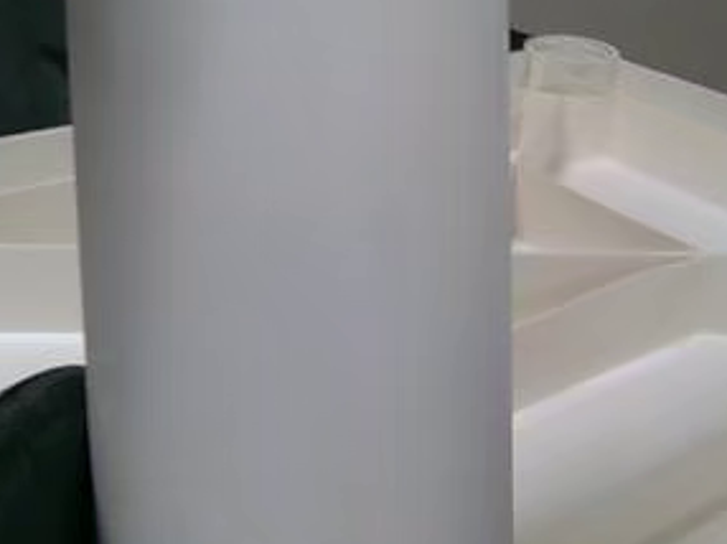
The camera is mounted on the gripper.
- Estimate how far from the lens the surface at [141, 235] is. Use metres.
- 0.078 metres
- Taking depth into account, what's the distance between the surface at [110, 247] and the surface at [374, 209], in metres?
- 0.021 metres
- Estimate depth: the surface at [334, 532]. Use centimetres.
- 7.7 centimetres
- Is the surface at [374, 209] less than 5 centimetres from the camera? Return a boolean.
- False
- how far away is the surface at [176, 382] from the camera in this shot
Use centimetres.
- 7.7 centimetres
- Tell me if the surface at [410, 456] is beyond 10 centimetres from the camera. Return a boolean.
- False
